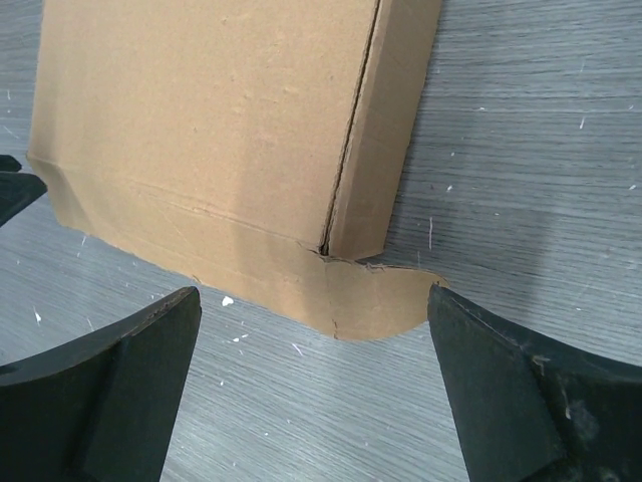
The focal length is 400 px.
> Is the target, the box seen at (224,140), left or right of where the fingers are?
left
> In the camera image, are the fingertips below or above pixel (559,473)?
above
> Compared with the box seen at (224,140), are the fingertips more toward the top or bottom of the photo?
bottom
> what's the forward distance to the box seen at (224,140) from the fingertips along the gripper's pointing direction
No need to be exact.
0.08 metres
